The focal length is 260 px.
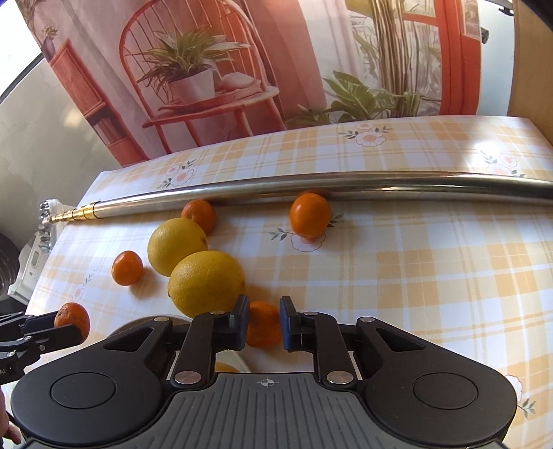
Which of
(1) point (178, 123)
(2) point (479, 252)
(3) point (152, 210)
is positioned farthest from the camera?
(1) point (178, 123)

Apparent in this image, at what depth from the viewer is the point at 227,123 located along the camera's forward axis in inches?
26.41

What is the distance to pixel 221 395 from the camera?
52 mm

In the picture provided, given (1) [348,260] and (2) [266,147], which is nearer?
(1) [348,260]

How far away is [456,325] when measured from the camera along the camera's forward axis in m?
0.141

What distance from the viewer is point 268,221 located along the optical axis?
0.841 feet

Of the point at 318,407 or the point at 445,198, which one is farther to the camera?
the point at 445,198

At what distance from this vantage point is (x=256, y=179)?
0.833 ft

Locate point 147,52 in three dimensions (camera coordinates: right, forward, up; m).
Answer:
(-0.312, 0.496, 0.503)

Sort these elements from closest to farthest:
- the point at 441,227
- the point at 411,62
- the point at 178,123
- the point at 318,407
the point at 318,407 < the point at 441,227 < the point at 411,62 < the point at 178,123

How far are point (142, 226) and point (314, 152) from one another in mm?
245

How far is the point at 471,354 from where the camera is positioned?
0.124m

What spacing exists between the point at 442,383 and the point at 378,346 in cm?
2.4

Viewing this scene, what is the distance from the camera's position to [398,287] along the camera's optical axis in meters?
0.176

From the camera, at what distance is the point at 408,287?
0.567ft

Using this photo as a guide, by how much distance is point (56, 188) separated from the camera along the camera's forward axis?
97.5cm

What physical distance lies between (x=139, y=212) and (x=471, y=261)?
1.261 feet

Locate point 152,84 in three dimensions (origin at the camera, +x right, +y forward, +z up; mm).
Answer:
(-323, 589, 451)

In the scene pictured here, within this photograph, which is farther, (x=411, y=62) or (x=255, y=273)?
(x=411, y=62)

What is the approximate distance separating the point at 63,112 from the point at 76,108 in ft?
0.231

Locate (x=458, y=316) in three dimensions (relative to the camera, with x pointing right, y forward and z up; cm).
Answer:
(14.1, 14.4, -5.5)

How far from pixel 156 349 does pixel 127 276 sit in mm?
214

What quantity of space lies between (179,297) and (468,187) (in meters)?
0.265
